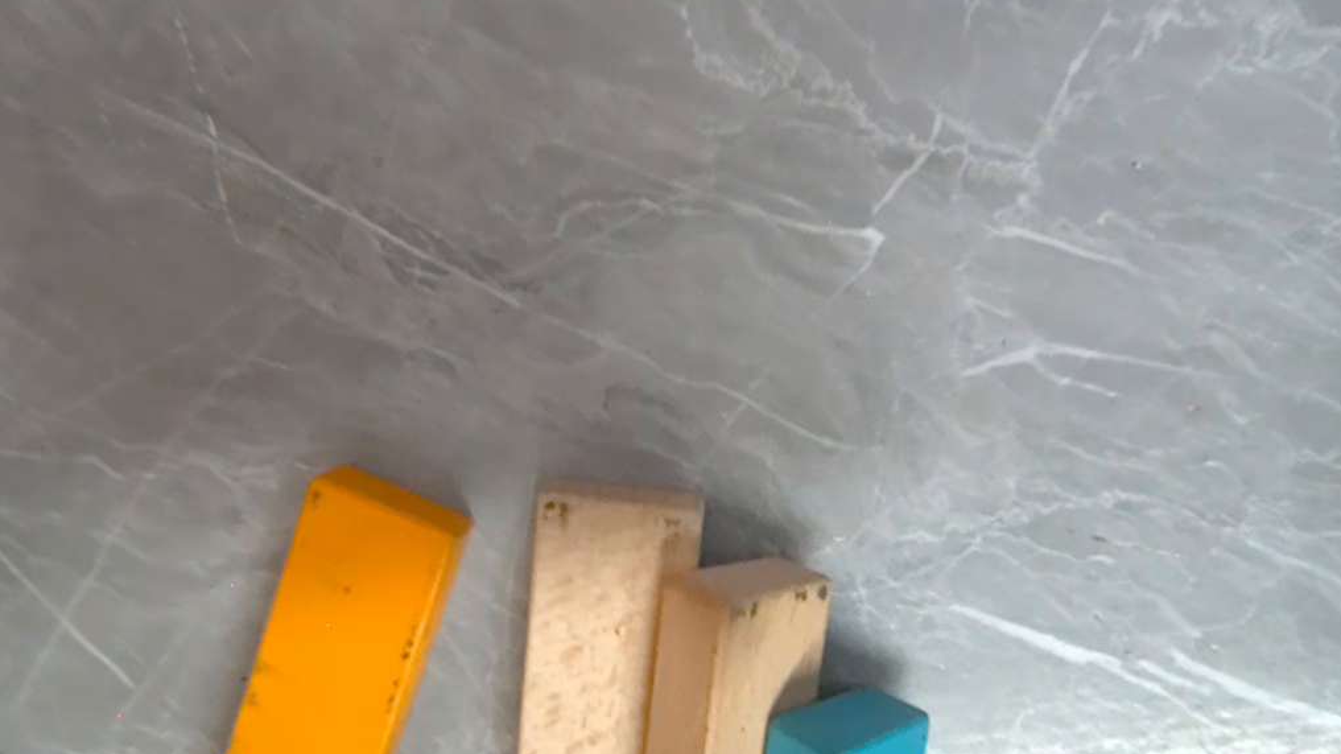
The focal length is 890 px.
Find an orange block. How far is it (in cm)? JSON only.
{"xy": [334, 712], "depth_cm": 16.1}
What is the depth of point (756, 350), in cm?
16.5
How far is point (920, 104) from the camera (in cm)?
15.8
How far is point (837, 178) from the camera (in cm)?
16.1
